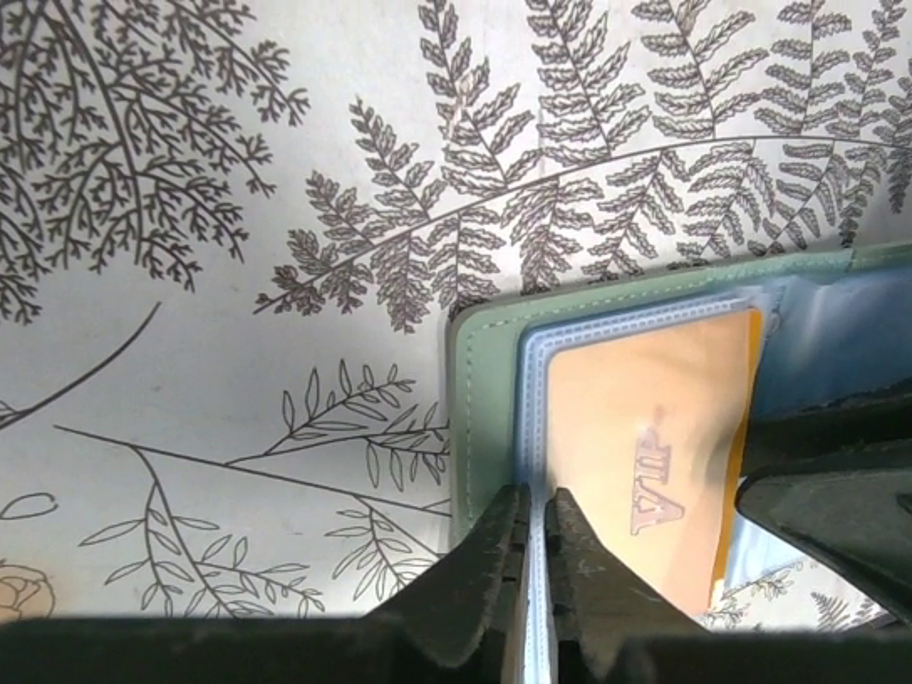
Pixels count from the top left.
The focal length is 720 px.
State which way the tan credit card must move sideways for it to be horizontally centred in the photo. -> Left
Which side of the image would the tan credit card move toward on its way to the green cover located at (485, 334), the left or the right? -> Left
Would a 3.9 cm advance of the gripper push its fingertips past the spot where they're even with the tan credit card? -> Yes
